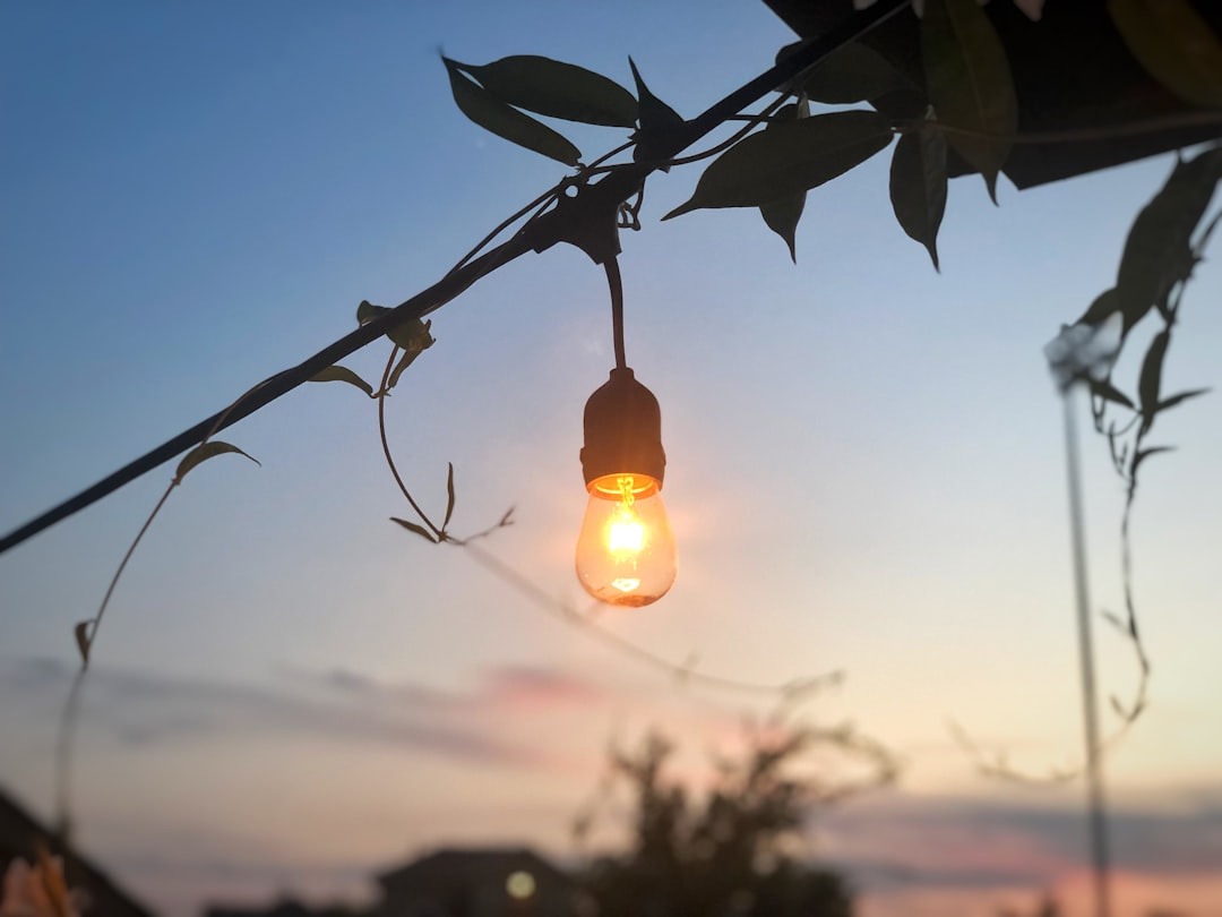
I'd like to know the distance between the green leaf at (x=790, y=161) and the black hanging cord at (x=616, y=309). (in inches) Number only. 4.5
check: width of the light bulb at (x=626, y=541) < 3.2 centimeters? no
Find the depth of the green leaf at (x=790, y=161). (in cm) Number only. 67.1
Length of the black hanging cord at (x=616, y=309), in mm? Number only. 46
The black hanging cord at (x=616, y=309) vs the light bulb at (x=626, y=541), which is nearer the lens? black hanging cord
